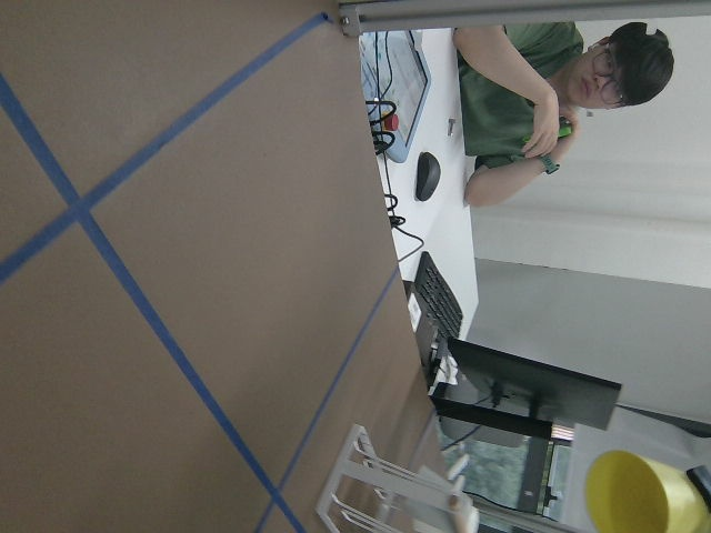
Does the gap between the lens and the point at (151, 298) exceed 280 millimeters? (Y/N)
Y
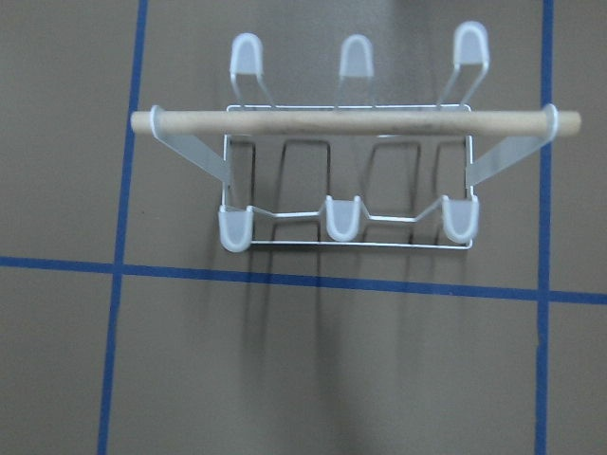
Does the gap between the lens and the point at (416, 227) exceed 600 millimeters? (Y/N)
N
